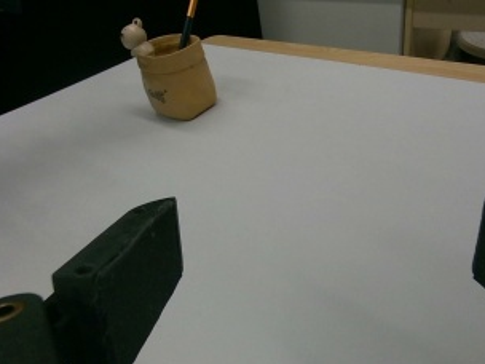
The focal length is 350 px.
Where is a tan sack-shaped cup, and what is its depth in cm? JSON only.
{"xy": [177, 80], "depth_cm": 37.0}
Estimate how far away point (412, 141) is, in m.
0.31
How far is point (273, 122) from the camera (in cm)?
37.0
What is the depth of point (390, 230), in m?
0.24
